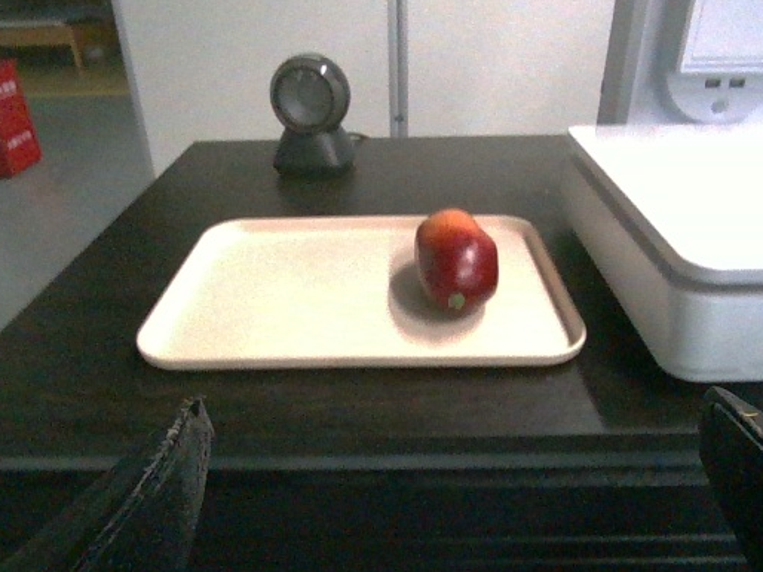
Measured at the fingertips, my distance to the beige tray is 0.371 m.
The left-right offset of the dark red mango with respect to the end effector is 0.033 m right.
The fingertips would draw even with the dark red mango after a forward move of 0.290 m.
